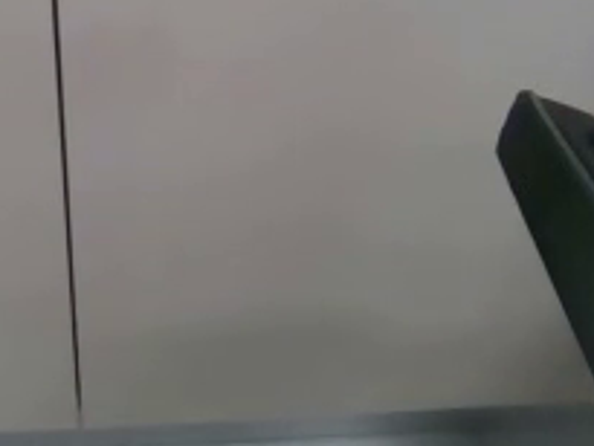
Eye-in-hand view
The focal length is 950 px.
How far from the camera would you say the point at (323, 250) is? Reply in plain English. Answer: The camera is separated from the point at (323, 250) by 0.590 m.
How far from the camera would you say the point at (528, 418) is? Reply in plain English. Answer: The camera is separated from the point at (528, 418) by 0.886 m.
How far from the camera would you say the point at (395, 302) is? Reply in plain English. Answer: The camera is separated from the point at (395, 302) by 0.641 m.
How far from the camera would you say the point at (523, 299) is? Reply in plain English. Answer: The camera is separated from the point at (523, 299) by 0.663 m.
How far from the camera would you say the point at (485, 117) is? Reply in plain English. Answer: The camera is separated from the point at (485, 117) by 0.539 m.
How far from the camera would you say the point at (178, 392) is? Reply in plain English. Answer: The camera is separated from the point at (178, 392) by 0.669 m.
